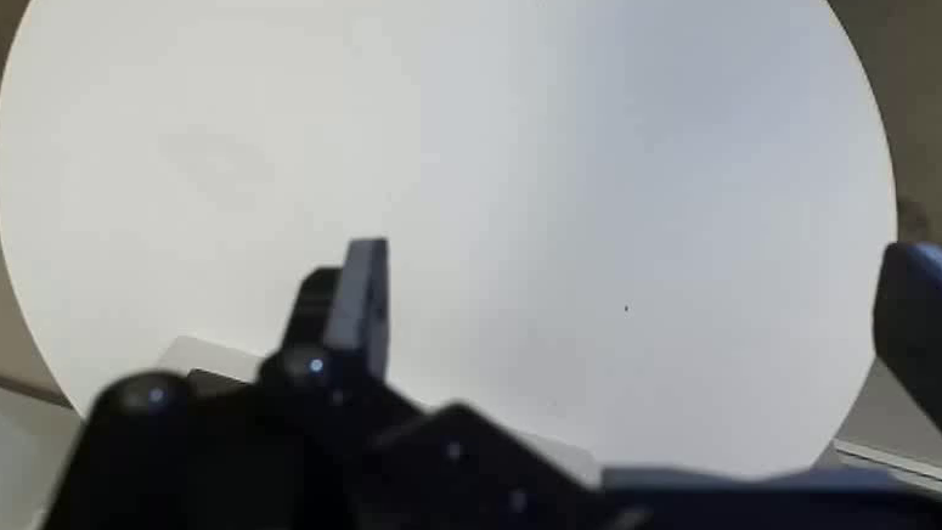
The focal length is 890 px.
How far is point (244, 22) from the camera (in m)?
0.811
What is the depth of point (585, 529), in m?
0.081
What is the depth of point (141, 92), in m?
0.855
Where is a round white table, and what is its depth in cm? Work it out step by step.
Position in the image: (461, 38)
Endpoints: (4, 72), (888, 156)
Size in the image = √((888 - 4)² + (156 - 72)²) = 888 px
Physical size ≈ 82.9 cm
Distance = focal length × physical size / size in the image = 890 × 82.9 / 888 = 83.1 cm
